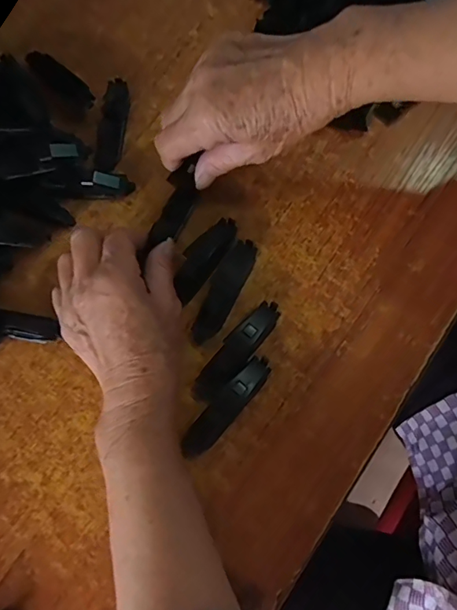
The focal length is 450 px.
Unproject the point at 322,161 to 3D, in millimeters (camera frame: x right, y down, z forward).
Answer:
(75, -115, 362)

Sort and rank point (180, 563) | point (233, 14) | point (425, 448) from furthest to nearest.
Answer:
1. point (425, 448)
2. point (233, 14)
3. point (180, 563)

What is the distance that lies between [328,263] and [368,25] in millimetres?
154

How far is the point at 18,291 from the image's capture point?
34.7 cm

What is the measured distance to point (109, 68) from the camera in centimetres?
39.3

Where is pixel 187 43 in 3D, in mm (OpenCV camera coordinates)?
(-36, -227, 394)

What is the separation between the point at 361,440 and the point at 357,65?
23.3 cm

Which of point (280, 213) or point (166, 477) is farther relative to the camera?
point (280, 213)

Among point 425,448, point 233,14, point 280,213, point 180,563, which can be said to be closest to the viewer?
point 180,563

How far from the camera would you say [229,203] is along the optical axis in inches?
13.96

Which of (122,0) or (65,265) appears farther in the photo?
(122,0)

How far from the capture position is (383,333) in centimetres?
32.7

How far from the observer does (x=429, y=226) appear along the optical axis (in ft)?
1.120

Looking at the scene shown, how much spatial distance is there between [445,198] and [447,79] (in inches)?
4.73

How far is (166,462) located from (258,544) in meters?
0.091

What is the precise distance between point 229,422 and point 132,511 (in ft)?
0.301

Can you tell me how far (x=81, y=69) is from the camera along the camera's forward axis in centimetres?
39.2

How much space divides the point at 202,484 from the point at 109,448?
0.244 ft

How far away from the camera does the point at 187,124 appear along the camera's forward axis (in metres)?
0.282

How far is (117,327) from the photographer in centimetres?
28.3

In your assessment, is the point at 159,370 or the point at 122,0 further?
the point at 122,0

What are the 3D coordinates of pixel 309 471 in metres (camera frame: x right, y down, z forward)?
(0.055, 0.113, 0.307)

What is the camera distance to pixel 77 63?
0.393 meters
